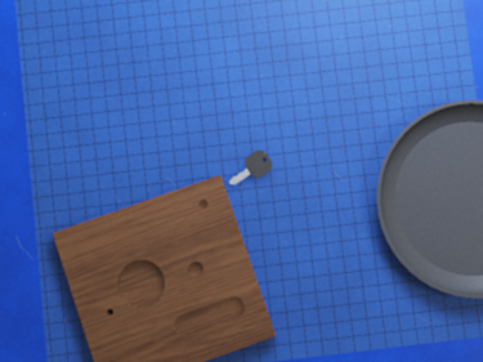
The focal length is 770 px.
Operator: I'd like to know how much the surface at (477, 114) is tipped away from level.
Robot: 32°
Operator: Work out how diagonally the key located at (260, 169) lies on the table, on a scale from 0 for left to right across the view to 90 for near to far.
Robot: 34°
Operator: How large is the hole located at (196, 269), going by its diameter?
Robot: 1.4 cm
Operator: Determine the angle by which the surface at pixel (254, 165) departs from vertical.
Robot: 89°
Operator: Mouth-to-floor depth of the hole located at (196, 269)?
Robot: 0.4 cm
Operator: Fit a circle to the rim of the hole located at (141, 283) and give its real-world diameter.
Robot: 4.4 cm
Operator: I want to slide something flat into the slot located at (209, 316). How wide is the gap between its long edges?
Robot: 2.0 cm
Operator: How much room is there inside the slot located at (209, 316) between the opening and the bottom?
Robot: 0.4 cm
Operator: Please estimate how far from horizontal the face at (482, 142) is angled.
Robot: 0°
